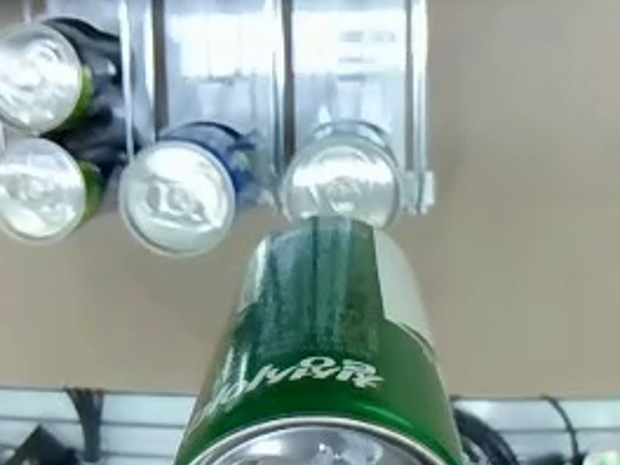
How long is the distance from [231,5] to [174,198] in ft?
0.52

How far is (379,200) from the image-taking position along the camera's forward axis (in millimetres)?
363

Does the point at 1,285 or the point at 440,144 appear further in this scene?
the point at 1,285

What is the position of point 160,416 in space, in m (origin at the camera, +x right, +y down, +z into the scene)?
(-0.128, 0.157, 0.710)

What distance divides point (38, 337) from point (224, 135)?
0.22 meters

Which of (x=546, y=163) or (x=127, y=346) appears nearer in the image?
(x=546, y=163)

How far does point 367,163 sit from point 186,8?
0.602 feet

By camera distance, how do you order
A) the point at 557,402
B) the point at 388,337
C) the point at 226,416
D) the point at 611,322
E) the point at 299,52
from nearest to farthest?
1. the point at 226,416
2. the point at 388,337
3. the point at 299,52
4. the point at 611,322
5. the point at 557,402

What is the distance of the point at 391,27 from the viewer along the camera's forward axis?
0.47 meters

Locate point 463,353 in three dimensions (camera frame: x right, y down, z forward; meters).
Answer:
(0.096, 0.076, 0.526)

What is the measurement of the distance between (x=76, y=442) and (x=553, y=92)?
1.639 ft

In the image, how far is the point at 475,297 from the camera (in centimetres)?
51.7

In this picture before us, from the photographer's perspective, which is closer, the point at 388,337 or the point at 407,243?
the point at 388,337

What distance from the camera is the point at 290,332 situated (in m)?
0.14

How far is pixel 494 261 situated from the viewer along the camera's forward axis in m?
0.51

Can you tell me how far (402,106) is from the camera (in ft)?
1.59

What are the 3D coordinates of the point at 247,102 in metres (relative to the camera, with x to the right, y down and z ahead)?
(-0.036, -0.075, 0.484)

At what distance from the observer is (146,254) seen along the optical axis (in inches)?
20.64

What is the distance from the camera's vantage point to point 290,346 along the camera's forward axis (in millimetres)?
137

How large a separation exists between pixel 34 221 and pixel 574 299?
323 mm

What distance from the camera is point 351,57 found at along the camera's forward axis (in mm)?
480

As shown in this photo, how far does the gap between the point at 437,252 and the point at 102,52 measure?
22.9 centimetres

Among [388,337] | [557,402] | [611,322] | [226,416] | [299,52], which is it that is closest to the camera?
[226,416]
